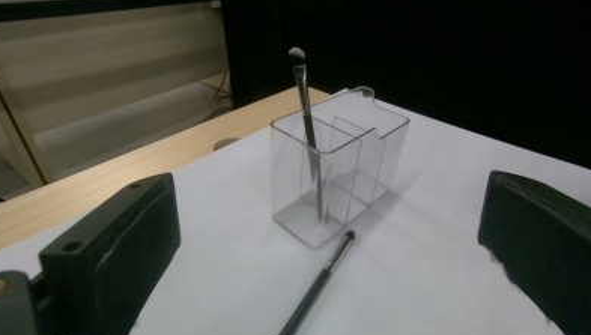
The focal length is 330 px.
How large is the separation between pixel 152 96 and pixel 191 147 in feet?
3.977

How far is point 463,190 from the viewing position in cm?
35.8

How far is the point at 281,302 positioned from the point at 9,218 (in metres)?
0.289

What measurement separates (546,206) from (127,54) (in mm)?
1550

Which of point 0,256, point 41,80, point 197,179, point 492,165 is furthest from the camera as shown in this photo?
point 41,80

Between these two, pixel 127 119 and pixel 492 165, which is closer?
pixel 492 165

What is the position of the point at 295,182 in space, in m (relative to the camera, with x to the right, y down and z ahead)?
(0.000, 0.012, 0.261)

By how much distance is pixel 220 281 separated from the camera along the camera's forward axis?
0.252 meters

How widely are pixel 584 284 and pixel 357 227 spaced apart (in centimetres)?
25.3

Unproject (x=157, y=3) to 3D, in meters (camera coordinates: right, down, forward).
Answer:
(-0.409, -0.485, 0.955)

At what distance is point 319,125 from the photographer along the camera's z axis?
0.935ft

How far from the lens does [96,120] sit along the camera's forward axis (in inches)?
58.78

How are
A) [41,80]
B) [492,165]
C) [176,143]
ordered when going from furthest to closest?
1. [41,80]
2. [176,143]
3. [492,165]

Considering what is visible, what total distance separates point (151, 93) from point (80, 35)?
359mm

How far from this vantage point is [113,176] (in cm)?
38.5

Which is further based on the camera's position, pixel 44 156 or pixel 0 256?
pixel 44 156

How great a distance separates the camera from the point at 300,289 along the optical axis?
0.251 meters

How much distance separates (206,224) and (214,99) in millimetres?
1635

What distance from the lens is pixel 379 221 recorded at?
31.4cm

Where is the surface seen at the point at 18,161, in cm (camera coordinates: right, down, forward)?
(-105.7, -2.3, 124.0)

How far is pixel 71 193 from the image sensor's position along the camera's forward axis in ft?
1.172

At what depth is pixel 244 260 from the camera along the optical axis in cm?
27.0

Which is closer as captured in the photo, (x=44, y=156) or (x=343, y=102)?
(x=343, y=102)
